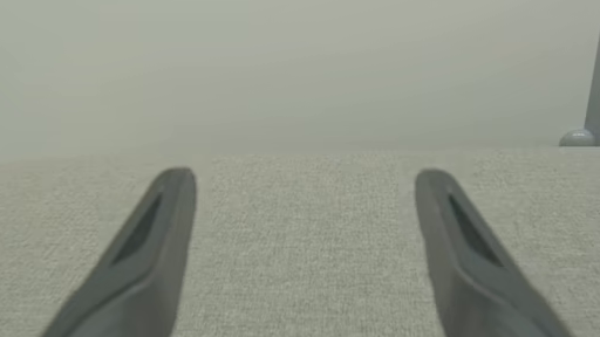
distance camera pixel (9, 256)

Estimated at 13.7 inches.

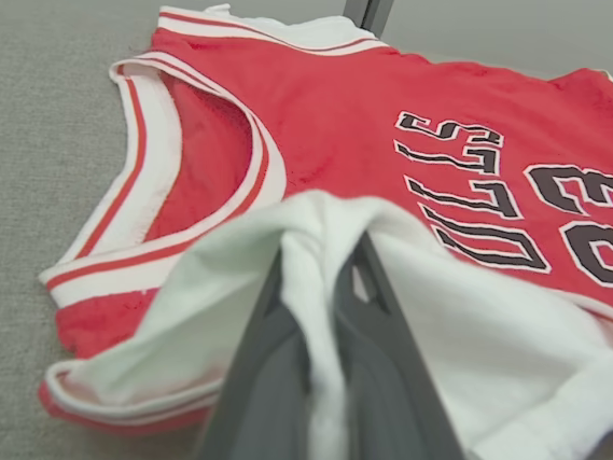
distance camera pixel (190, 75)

Estimated at 10.9 inches.

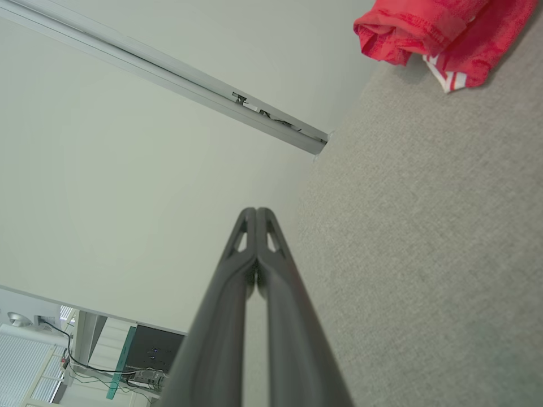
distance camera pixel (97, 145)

Estimated at 28.0 inches.

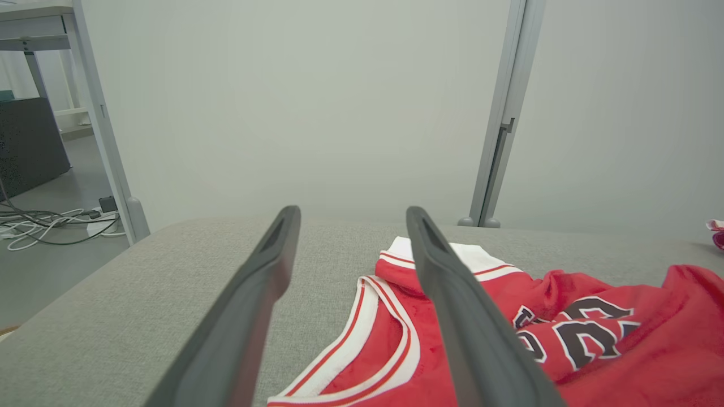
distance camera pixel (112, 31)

Estimated at 25.7 inches.

